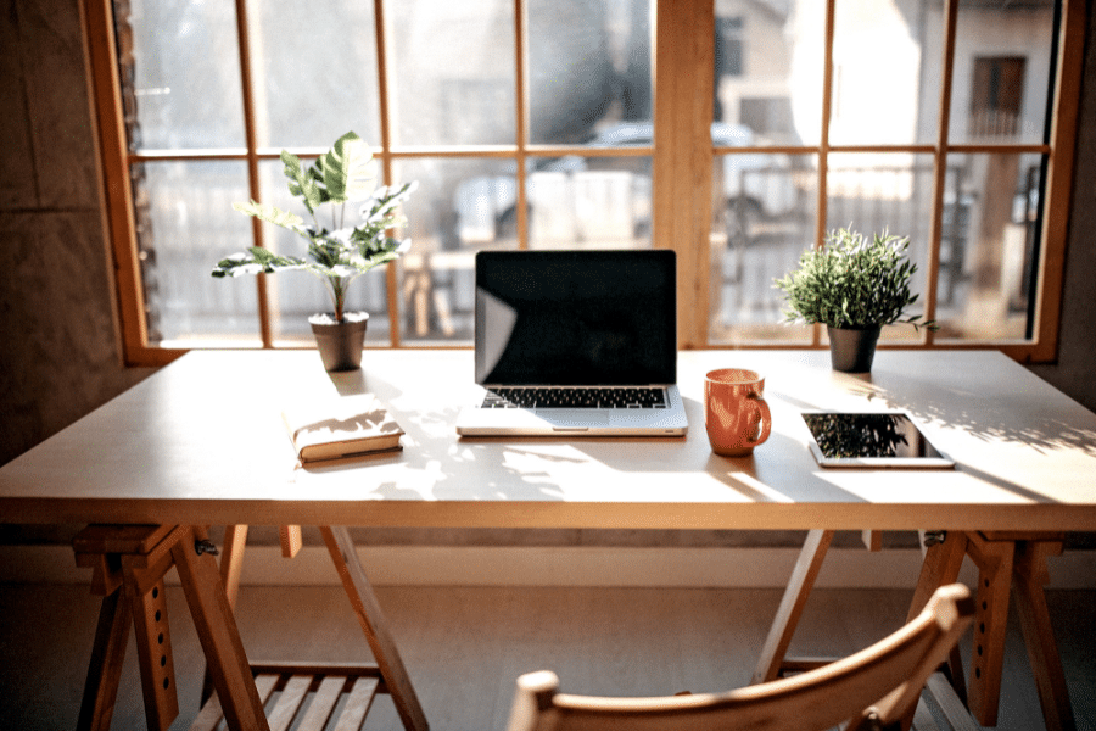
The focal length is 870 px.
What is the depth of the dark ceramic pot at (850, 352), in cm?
192.1
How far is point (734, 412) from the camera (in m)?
1.441
